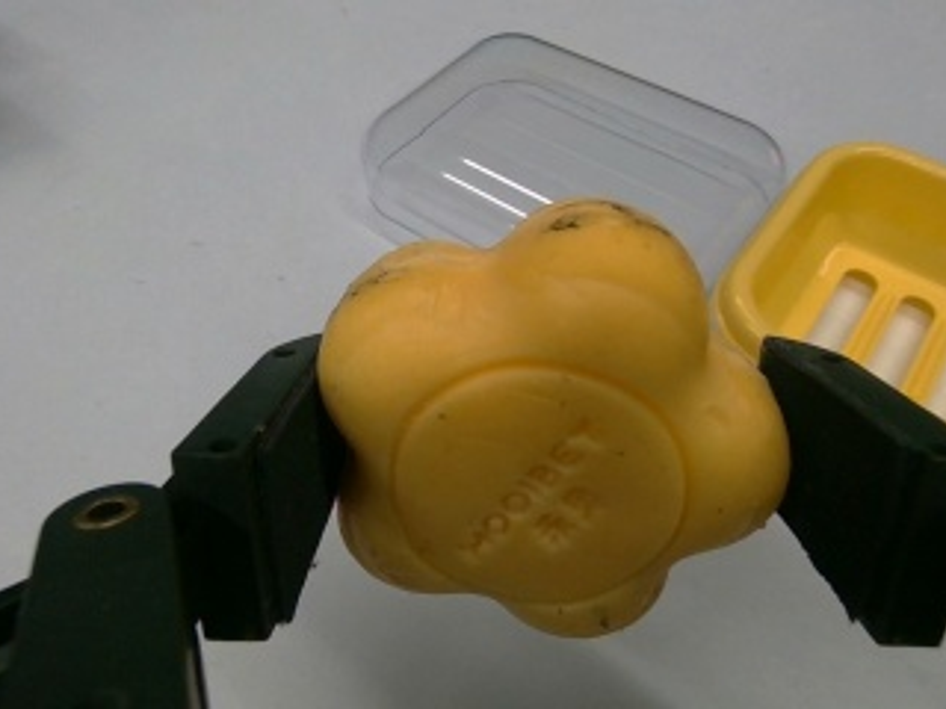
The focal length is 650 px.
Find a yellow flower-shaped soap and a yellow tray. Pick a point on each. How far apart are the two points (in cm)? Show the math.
Yellow flower-shaped soap: pixel (560, 423), depth ≈ 7.2 cm
Yellow tray: pixel (906, 267), depth ≈ 19.6 cm
Offset across the image ≈ 12.4 cm
Depth offset = 19.6 − 7.2 = 12.4 cm
Straight-line distance = √(offset across the image² + depth offset²) = √(12.4² + 12.4²) = 17.5 cm
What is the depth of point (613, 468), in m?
0.074
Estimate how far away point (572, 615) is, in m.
0.081
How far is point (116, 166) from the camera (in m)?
0.248
